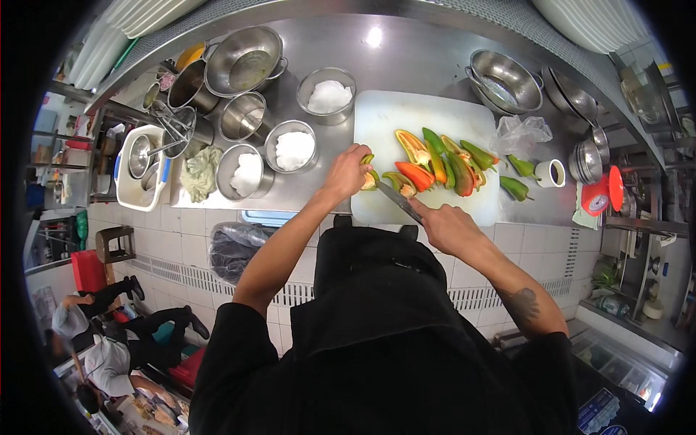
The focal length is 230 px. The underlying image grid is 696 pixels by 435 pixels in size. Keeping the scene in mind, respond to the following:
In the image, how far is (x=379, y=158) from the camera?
1.687 feet

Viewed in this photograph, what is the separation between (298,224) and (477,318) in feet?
5.36

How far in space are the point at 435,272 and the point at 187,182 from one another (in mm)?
736

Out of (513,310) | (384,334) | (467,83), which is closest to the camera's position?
(384,334)

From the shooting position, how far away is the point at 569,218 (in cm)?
56.4

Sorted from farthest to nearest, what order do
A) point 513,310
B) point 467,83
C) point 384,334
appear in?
point 467,83 > point 513,310 > point 384,334

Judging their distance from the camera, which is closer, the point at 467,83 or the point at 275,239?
the point at 275,239

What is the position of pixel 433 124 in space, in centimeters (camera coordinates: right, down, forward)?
(17.2, -25.0, 51.1)

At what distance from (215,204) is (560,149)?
45.66 inches

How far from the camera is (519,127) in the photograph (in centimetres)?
36.9

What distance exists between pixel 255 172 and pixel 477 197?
22.52 inches

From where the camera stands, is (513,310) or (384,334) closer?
(384,334)

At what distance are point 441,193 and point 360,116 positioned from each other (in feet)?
0.91

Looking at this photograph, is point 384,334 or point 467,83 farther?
point 467,83

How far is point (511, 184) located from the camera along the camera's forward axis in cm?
51.3

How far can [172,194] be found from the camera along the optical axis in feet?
1.76

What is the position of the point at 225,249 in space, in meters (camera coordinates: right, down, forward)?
(-0.683, 0.129, 0.935)

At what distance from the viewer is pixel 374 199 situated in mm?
518

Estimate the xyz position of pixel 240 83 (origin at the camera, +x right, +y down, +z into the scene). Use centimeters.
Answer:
(-35.3, -39.2, 46.7)

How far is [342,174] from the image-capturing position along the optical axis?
401 millimetres

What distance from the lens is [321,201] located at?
1.266 ft

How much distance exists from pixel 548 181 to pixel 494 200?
8.58 inches

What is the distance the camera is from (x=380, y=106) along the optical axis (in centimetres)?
50.8
